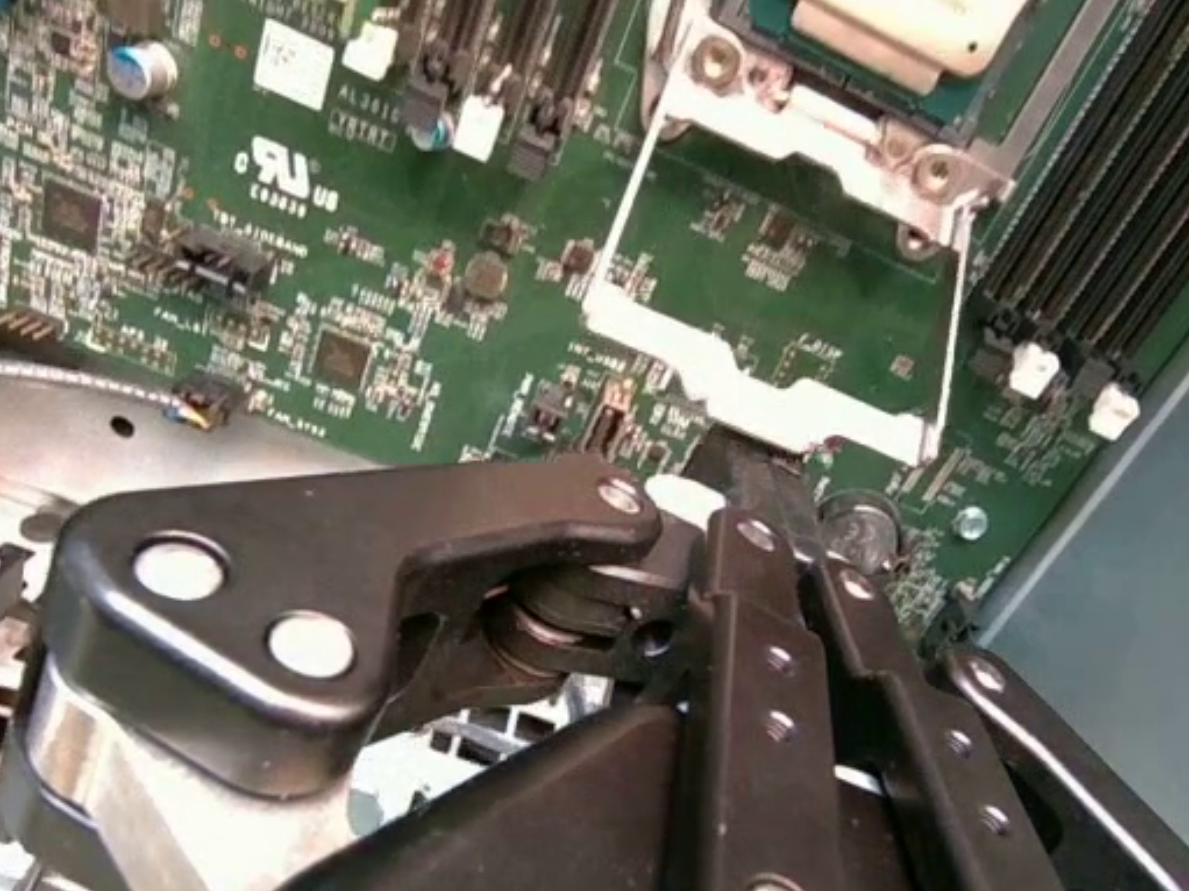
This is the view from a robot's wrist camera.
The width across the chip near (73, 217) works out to 11 millimeters.
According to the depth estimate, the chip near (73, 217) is 183 millimeters from the camera.
